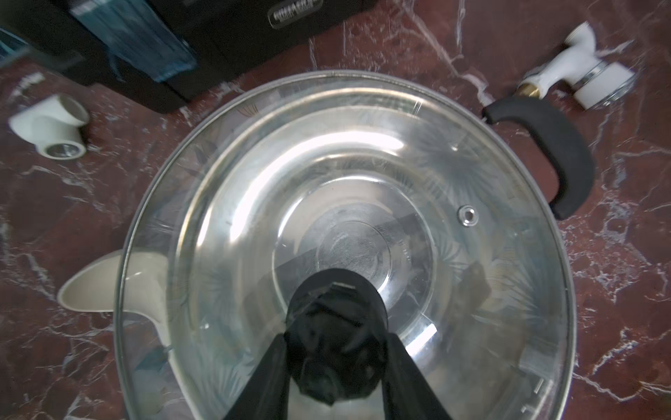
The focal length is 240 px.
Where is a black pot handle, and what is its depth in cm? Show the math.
Pixel: (557, 139)
Edge pixels: (511, 96), (585, 200)
Size in the image = sqrt((585 - 511)^2 + (200 - 96)^2) = 128 px
Physical size: about 7.9 cm
Distance = focal length * physical size / size in the image = 240 * 7.9 / 128 = 14.8 cm
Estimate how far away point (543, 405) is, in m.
0.137
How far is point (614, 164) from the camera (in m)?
0.267
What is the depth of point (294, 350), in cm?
8.1
